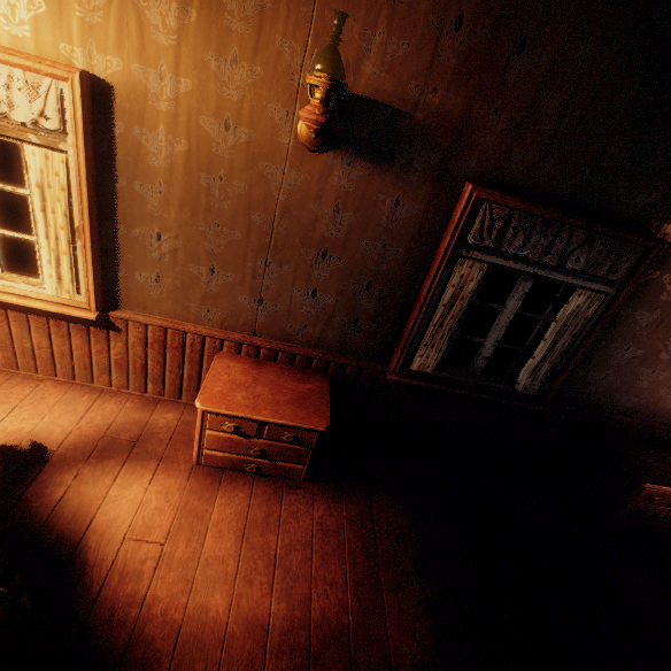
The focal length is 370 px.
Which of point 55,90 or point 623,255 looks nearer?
point 55,90

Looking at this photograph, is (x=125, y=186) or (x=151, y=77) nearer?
(x=151, y=77)

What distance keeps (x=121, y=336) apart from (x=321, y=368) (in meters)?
1.69

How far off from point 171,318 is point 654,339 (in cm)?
413

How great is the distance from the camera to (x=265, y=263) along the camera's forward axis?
277 cm

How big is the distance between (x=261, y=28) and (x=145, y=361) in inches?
101

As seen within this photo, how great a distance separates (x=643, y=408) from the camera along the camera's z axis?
368 cm

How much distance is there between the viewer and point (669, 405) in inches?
144

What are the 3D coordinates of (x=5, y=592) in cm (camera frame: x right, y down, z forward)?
(-145, 112, 161)

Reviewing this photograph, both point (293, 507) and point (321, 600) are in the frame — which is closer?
point (321, 600)

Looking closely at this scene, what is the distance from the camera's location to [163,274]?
2.79m

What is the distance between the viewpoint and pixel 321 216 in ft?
8.53

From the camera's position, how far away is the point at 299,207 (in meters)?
2.56

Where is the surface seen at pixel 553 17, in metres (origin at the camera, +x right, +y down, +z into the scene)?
(1.22, -1.79, 2.06)

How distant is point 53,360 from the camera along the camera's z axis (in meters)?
3.13

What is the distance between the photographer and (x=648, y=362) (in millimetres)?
3379

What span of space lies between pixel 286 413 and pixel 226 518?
86cm

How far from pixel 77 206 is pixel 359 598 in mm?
3239

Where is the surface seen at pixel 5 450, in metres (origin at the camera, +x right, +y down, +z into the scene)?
(-2.38, 0.83, 2.62)

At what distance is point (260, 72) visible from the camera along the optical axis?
2.15 metres

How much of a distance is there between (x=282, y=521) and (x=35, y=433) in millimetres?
2005
